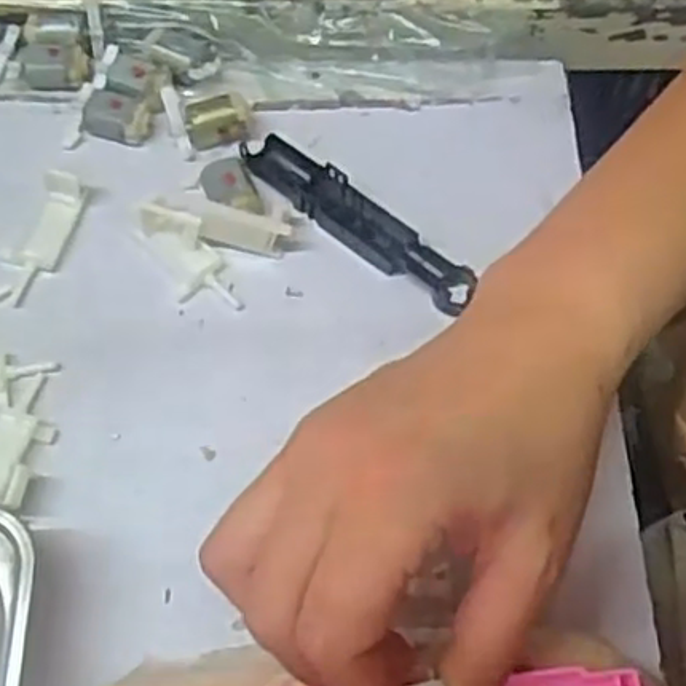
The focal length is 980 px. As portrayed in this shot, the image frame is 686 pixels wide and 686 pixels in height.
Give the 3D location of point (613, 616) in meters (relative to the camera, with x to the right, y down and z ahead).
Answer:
(0.093, 0.093, 0.344)

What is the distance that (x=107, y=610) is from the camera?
1.120 feet

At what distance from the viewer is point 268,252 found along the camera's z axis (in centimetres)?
40.3

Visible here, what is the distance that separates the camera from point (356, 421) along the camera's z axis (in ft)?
0.89

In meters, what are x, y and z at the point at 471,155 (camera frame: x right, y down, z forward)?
(0.059, -0.087, 0.448)

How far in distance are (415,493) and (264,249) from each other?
0.580 ft

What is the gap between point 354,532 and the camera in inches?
9.85

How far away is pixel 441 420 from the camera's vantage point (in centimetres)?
25.8

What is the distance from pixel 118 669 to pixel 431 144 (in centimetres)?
25.7

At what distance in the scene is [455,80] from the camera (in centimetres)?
44.3

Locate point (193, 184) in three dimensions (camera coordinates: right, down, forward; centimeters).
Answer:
(-6.4, -6.9, 41.8)

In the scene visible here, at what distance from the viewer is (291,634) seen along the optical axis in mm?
260

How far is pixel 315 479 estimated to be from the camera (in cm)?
26.4

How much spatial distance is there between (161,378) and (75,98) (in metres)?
0.14

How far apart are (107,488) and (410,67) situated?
23.0cm

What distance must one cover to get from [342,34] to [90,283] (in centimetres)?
16.4

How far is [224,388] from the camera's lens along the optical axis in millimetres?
380
